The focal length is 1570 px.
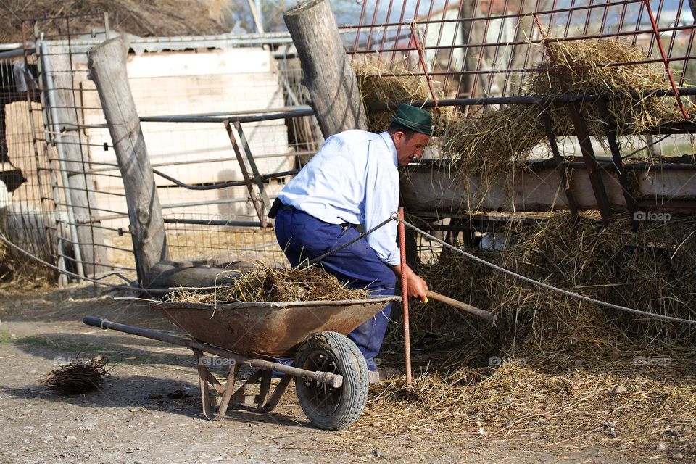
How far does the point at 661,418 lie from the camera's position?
26.9 feet

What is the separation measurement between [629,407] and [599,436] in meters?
0.56

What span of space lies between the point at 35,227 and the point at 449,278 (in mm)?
9005

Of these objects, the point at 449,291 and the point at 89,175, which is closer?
the point at 449,291

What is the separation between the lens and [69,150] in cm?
1884

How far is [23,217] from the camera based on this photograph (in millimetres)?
19984

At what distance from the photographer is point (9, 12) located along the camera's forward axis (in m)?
27.7

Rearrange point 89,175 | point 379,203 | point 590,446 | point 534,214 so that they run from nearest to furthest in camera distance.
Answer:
1. point 590,446
2. point 379,203
3. point 534,214
4. point 89,175

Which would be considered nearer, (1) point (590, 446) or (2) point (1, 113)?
(1) point (590, 446)

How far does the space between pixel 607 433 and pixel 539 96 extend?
2.71m

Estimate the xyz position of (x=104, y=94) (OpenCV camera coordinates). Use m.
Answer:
(-2.36, -1.33, 15.21)

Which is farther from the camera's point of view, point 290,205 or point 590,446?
point 290,205

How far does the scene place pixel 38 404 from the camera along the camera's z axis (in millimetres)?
9891

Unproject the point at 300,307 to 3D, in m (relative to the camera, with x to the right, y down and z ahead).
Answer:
(-0.25, 0.40, 8.21)

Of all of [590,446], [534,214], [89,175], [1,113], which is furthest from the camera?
[1,113]

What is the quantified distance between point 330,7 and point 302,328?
359 centimetres

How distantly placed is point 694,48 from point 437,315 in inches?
1016

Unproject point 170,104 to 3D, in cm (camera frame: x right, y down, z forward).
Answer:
(-280, -201, 2478)

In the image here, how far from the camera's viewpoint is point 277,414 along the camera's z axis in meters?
9.52

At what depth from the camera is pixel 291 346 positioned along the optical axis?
891 centimetres

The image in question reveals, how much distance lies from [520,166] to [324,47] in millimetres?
1685

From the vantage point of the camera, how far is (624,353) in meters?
9.86

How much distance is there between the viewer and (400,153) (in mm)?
10203
